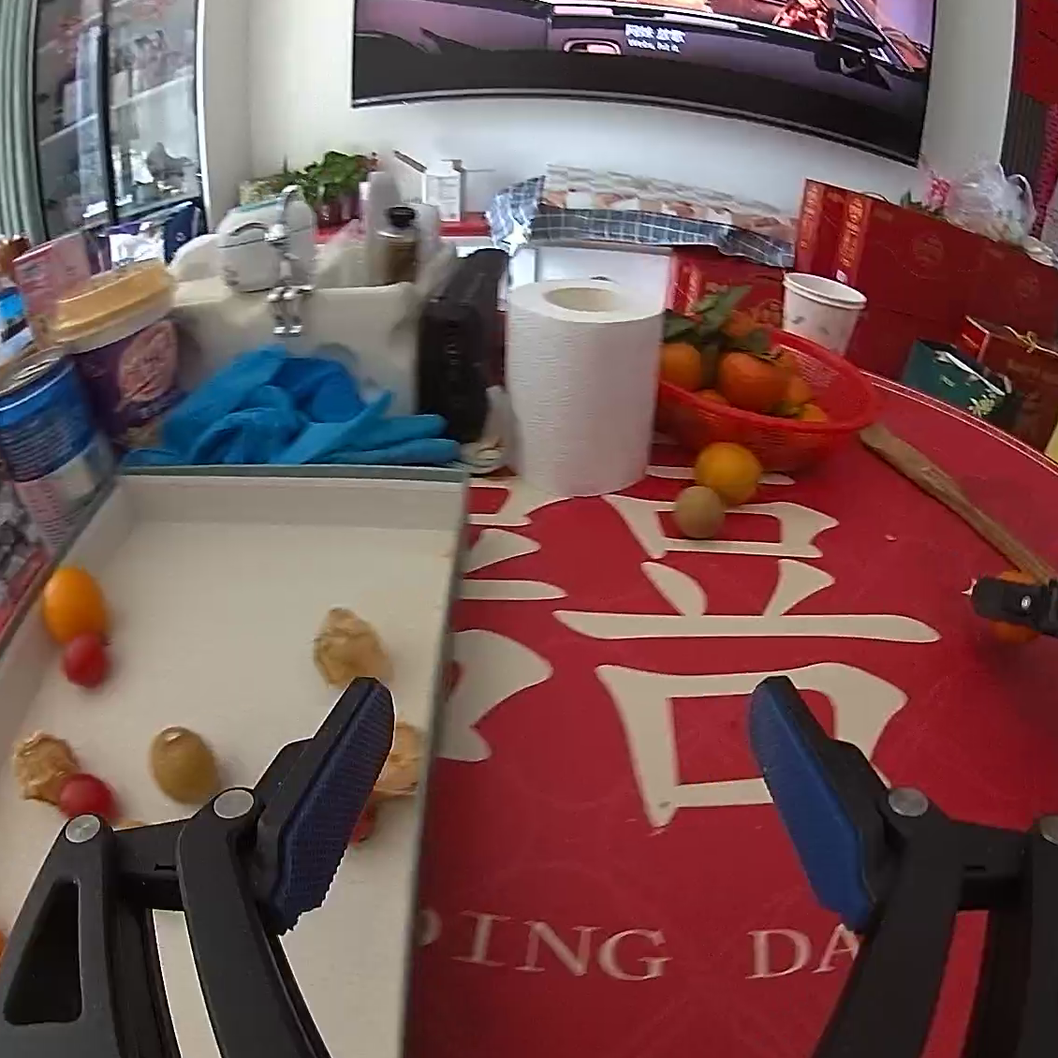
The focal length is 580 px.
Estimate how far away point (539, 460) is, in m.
0.303
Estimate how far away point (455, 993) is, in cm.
12.7
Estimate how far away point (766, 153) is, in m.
1.498
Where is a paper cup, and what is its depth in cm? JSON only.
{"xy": [825, 309], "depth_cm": 40.7}
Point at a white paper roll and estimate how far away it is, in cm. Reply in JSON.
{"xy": [580, 343], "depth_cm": 25.6}
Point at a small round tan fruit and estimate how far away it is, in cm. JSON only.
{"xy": [185, 770], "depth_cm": 14.8}
